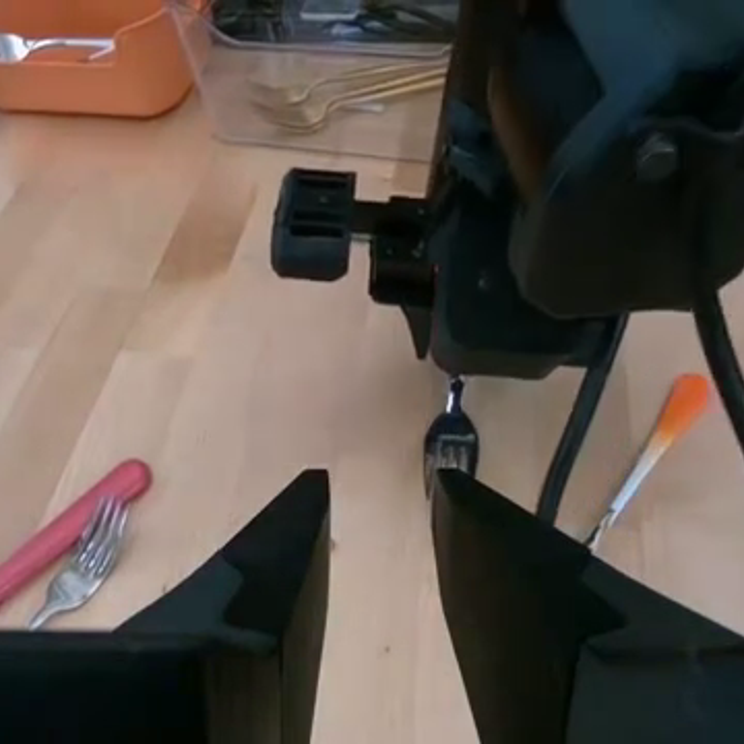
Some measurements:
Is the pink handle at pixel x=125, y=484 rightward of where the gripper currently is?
no
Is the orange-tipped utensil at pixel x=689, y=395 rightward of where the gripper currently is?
yes
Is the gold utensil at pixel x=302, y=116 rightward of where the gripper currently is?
no
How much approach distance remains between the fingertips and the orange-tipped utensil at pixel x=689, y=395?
about 21.5 centimetres
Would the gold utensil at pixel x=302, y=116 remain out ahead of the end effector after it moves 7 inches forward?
yes
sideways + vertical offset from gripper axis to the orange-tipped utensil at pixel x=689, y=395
17.6 centimetres right and 6.7 centimetres down
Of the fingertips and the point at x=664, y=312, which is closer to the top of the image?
the point at x=664, y=312
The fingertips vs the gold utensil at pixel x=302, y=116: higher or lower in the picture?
lower
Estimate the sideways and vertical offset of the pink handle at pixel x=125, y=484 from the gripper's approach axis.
10.6 centimetres left and 10.8 centimetres down
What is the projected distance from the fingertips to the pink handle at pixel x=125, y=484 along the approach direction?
about 19.7 centimetres
